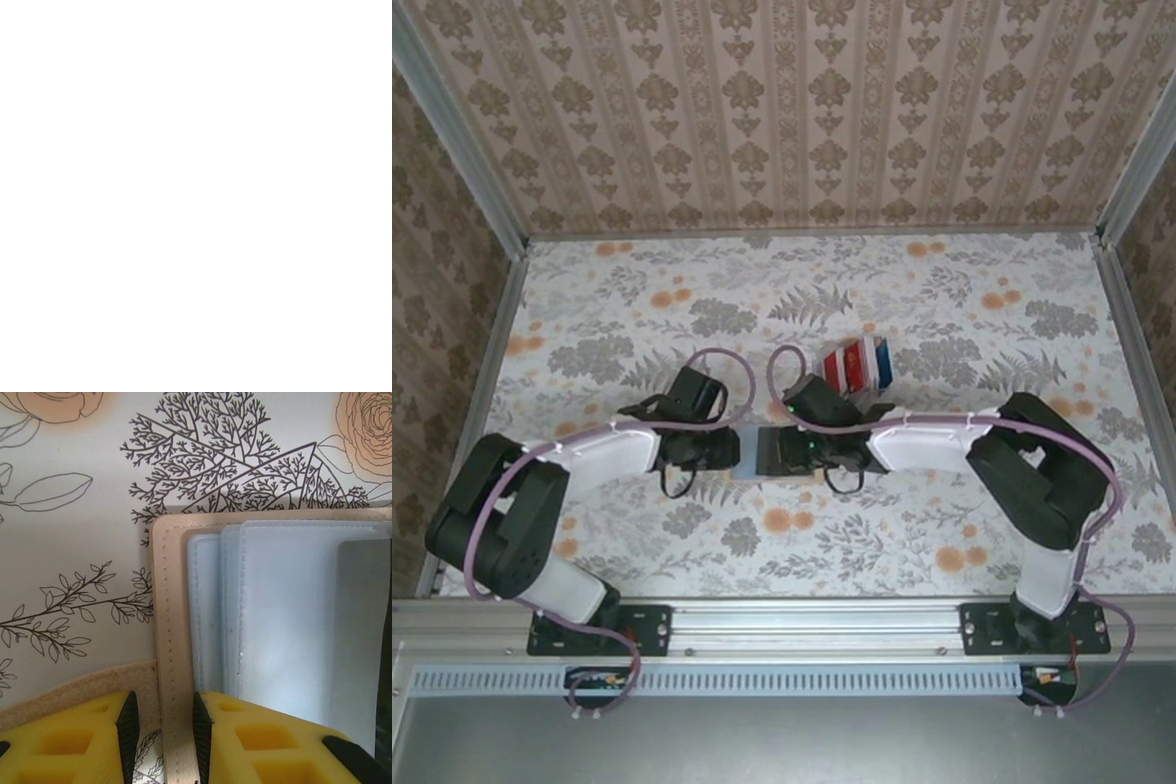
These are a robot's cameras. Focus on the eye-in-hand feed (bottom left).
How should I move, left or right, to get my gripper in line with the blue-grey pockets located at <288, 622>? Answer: right
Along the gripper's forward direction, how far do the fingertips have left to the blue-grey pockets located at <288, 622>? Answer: approx. 1.4cm
